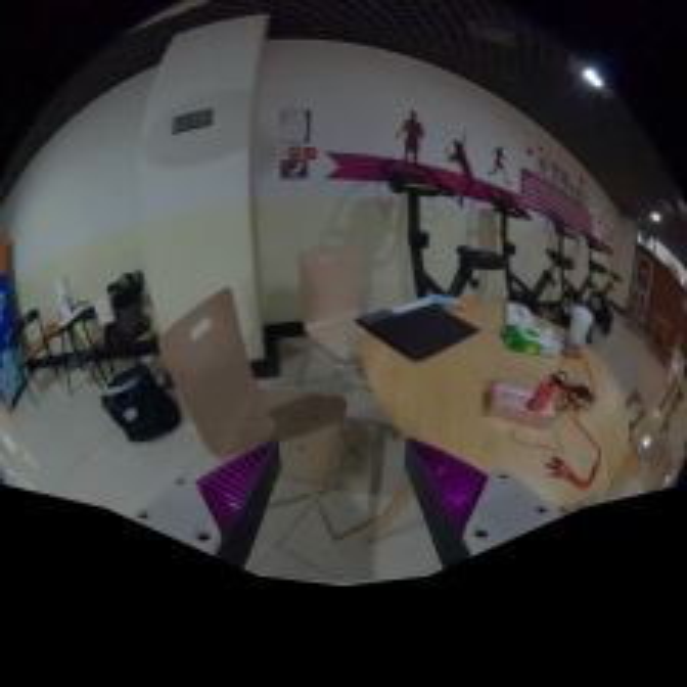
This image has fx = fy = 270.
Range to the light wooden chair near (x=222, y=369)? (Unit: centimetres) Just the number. 82.5
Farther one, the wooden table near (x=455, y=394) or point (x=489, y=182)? point (x=489, y=182)
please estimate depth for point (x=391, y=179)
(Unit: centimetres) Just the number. 151.6
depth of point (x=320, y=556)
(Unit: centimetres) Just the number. 80.8
